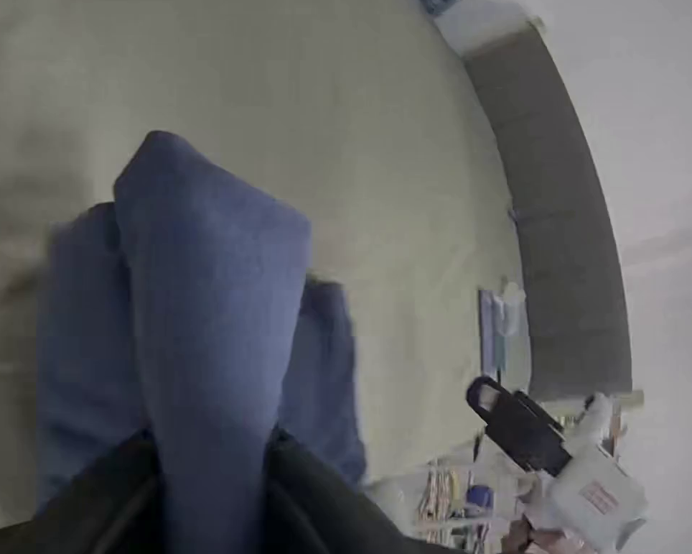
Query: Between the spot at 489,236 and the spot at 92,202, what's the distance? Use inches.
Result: 34 in
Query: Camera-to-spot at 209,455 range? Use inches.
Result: 3 in
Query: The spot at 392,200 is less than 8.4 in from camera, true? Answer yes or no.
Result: no
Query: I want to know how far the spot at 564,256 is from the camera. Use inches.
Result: 40 in
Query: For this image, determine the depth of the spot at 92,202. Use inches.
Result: 8 in
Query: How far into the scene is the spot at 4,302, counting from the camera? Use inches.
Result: 6 in
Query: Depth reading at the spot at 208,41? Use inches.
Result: 12 in
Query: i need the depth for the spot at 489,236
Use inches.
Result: 36 in
